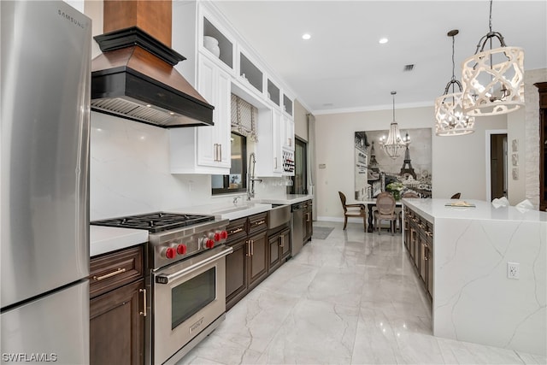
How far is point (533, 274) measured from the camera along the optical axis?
192 cm

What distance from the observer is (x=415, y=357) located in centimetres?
188

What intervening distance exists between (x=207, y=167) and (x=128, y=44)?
3.92 feet

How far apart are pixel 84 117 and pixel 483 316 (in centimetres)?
275

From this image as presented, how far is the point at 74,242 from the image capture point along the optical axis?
1.00 metres

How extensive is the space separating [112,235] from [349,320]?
1.99 meters

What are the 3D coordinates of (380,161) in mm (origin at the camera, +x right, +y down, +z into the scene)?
(2835, -542, 7340)

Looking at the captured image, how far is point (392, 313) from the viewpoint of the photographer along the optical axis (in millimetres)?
2510

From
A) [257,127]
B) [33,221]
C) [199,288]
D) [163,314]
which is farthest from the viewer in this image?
[257,127]

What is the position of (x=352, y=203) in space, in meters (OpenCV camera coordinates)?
(2.16, 0.56, 7.59)

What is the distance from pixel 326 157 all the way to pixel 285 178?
103 inches

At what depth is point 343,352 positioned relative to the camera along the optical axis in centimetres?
195

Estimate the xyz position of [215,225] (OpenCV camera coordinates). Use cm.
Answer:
(-44, 32, 211)

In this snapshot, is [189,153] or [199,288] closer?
[199,288]

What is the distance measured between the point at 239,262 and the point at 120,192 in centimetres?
123

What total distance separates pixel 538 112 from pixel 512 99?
3.58 meters

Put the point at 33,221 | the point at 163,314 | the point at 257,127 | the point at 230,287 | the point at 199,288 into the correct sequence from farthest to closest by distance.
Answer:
the point at 257,127 → the point at 230,287 → the point at 199,288 → the point at 163,314 → the point at 33,221

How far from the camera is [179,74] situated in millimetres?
2232

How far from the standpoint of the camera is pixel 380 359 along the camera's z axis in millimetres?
1865

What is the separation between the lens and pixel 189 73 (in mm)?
2609

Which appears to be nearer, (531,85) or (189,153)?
(189,153)

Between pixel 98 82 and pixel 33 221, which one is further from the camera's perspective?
pixel 98 82

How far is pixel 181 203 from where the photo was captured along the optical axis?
9.26ft
